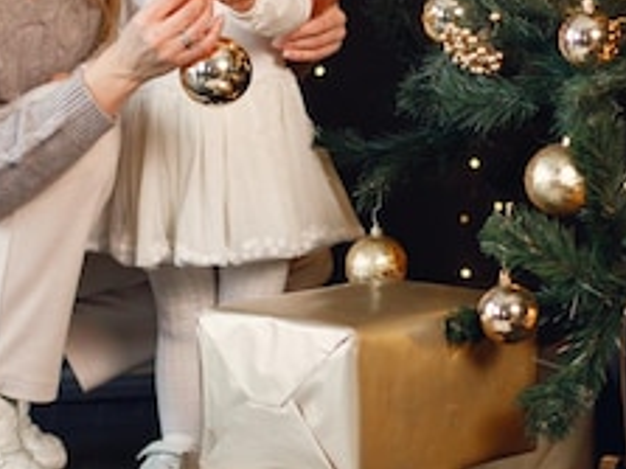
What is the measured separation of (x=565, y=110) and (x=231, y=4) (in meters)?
0.55

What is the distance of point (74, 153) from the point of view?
2.74m

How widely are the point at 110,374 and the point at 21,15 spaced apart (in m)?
0.57

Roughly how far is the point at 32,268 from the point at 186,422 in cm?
34

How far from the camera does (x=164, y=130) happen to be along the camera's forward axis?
2948 mm

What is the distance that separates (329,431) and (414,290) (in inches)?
11.6

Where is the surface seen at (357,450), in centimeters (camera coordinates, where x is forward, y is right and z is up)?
(230, 5, -22)

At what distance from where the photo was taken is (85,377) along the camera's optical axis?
320 centimetres

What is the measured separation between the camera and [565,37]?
241 cm

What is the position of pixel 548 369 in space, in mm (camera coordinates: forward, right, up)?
(2561, 266, -152)

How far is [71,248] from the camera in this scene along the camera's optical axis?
2856 mm

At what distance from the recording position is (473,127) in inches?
109

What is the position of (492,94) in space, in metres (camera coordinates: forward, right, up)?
(2.60, 0.21, 0.16)

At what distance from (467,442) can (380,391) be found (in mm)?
149

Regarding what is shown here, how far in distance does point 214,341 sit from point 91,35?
29.6 inches

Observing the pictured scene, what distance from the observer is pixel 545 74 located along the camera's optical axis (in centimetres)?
258

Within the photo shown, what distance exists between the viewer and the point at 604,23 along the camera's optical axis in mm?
2402

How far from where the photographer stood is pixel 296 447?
7.66 ft
